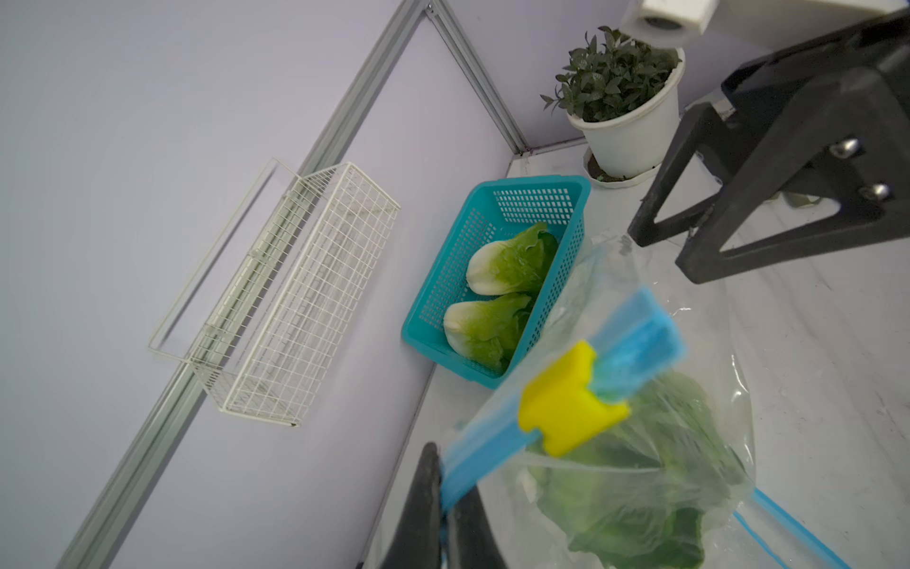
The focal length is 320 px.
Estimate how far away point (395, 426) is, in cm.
63.0
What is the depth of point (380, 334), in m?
0.594
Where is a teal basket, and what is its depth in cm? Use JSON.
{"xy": [516, 202], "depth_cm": 65.0}
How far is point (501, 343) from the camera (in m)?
0.496
